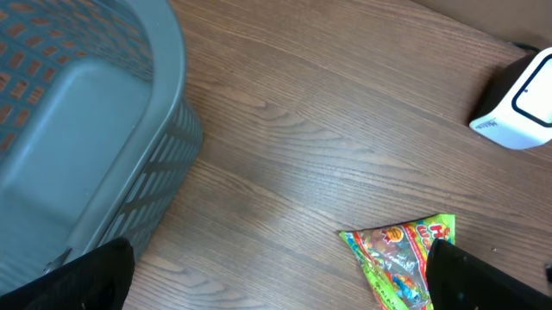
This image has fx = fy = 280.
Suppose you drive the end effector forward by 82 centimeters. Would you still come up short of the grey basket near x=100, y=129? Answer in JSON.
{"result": false}
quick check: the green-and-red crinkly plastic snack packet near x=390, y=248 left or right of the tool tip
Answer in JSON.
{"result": "right"}
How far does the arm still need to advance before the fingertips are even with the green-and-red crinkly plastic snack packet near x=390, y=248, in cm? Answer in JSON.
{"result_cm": 25.3}
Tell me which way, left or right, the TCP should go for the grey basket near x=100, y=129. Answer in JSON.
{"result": "left"}
